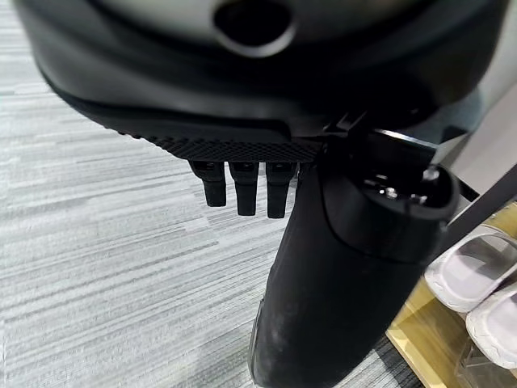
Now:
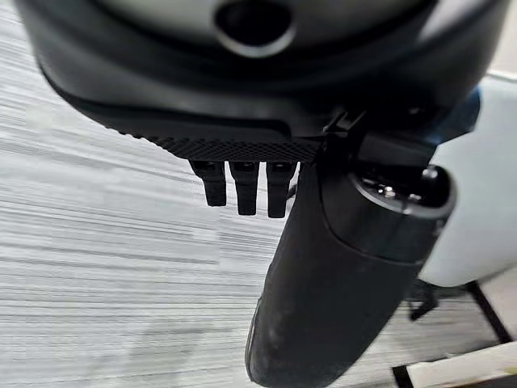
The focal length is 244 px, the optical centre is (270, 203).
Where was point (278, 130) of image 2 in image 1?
on the gripper
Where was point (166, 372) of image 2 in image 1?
[219, 334]
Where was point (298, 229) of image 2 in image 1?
on the gripper
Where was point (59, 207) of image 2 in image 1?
[67, 249]
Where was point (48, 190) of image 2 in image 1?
[50, 240]
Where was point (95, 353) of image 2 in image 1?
[157, 343]
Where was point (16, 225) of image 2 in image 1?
[39, 278]
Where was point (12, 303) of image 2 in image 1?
[70, 336]
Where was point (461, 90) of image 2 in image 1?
on the gripper
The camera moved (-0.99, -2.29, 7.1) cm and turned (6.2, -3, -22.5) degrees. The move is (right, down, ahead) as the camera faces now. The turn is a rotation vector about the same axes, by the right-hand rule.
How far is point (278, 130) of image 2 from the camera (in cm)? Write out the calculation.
Same point in image 1: it moves with the camera, so can't triangulate
Estimated depth ≈ 5.8 cm
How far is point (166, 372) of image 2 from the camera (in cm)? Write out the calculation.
Same point in image 1: (219, 334)
Lens distortion: small
With the camera's turn undone = (219, 334) rotated by (-6.2, 3, 22.5) degrees = (176, 338)
Parallax in y = 338 − 372 = -34 px
Pixels from centre = 338 − 203 = 135 px
Depth = (focal length × move down − pixels from centre × move ahead) ÷ parallax = (244 × (-2.29) − 135 × 7.1) ÷ (-34) = (-558.76 − 958.5) ÷ (-34) = -1517.26 ÷ (-34) = 44.6 cm
